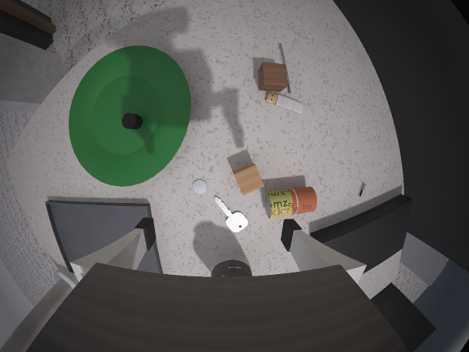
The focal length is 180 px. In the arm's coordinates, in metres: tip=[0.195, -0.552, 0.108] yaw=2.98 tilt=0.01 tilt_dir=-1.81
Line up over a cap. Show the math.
Cap: pixel (132, 121)
Spot straight below the gripper: (218, 191)
Error right in the image ~ -0.100 m
Error up in the image ~ 0.088 m
Image right, in the arm's axes = (cos(yaw), sin(yaw)) = (cos(2.98), sin(2.98)) = (-0.987, 0.161)
Image up, in the arm's axes = (-sin(yaw), cos(yaw)) = (-0.161, -0.987)
Move = error right * image right + error up * image up = -0.100 * (-0.987, 0.161) + 0.088 * (-0.161, -0.987) = (0.085, -0.103) m
Goal = tip + move = (0.195, -0.552) + (0.085, -0.103) = (0.280, -0.655) m
Length of the move = sqrt(0.085**2 + (-0.103)**2) = 0.134 m
Lined up already (within 0.02 m)? 0.134 >= 0.02, so no
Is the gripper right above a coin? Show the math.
Coin: pixel (200, 186)
Spot straight below the gripper: (218, 191)
Error right in the image ~ -0.022 m
Error up in the image ~ 0.007 m
Image right, in the arm's axes = (cos(yaw), sin(yaw)) = (cos(2.98), sin(2.98)) = (-0.987, 0.161)
Image up, in the arm's axes = (-sin(yaw), cos(yaw)) = (-0.161, -0.987)
Move = error right * image right + error up * image up = -0.022 * (-0.987, 0.161) + 0.007 * (-0.161, -0.987) = (0.021, -0.010) m
Goal = tip + move = (0.195, -0.552) + (0.021, -0.010) = (0.216, -0.562) m
Length of the move = sqrt(0.021**2 + (-0.010)**2) = 0.023 m
Lined up (within 0.02 m)? 0.023 >= 0.02, so no
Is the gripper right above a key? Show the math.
Key: pixel (233, 218)
Spot straight below the gripper: (218, 191)
Error right in the image ~ 0.020 m
Error up in the image ~ -0.034 m
Image right, in the arm's axes = (cos(yaw), sin(yaw)) = (cos(2.98), sin(2.98)) = (-0.987, 0.161)
Image up, in the arm's axes = (-sin(yaw), cos(yaw)) = (-0.161, -0.987)
Move = error right * image right + error up * image up = 0.020 * (-0.987, 0.161) + (-0.034) * (-0.161, -0.987) = (-0.014, 0.037) m
Goal = tip + move = (0.195, -0.552) + (-0.014, 0.037) = (0.181, -0.515) m
Length of the move = sqrt((-0.014)**2 + 0.037**2) = 0.040 m
Lined up (within 0.02 m)? 0.040 >= 0.02, so no
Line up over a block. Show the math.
Block: pixel (247, 178)
Spot straight below the gripper: (218, 191)
Error right in the image ~ 0.033 m
Error up in the image ~ 0.023 m
Image right, in the arm's axes = (cos(yaw), sin(yaw)) = (cos(2.98), sin(2.98)) = (-0.987, 0.161)
Image up, in the arm's axes = (-sin(yaw), cos(yaw)) = (-0.161, -0.987)
Move = error right * image right + error up * image up = 0.033 * (-0.987, 0.161) + 0.023 * (-0.161, -0.987) = (-0.036, -0.017) m
Goal = tip + move = (0.195, -0.552) + (-0.036, -0.017) = (0.159, -0.569) m
Length of the move = sqrt((-0.036)**2 + (-0.017)**2) = 0.040 m
Lined up already (within 0.02 m)? 0.040 >= 0.02, so no
